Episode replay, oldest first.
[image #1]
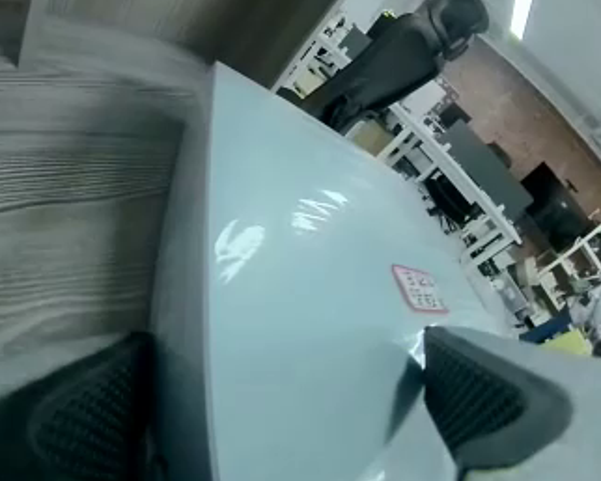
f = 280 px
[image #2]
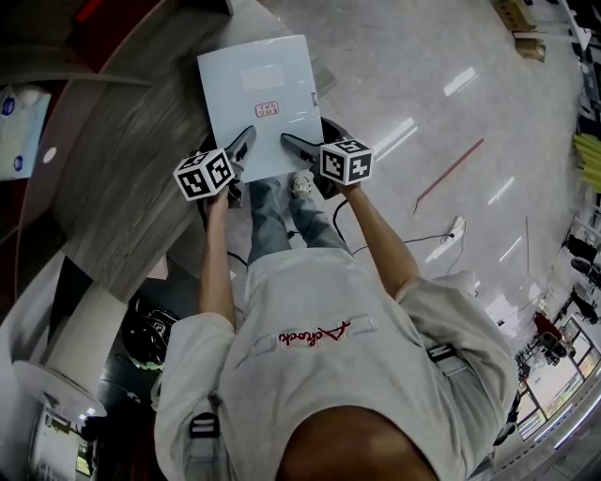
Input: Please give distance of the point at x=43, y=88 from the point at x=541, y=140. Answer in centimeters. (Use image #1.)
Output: 525
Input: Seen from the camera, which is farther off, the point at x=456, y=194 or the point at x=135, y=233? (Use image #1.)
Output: point at x=456, y=194
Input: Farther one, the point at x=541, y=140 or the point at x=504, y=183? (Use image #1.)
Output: point at x=541, y=140
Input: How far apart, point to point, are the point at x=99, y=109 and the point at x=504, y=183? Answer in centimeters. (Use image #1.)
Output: 231
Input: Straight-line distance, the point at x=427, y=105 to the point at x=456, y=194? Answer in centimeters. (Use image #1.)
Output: 89
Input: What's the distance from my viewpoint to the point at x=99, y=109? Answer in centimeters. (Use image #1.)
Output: 17
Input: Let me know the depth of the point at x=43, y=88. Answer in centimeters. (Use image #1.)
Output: 14
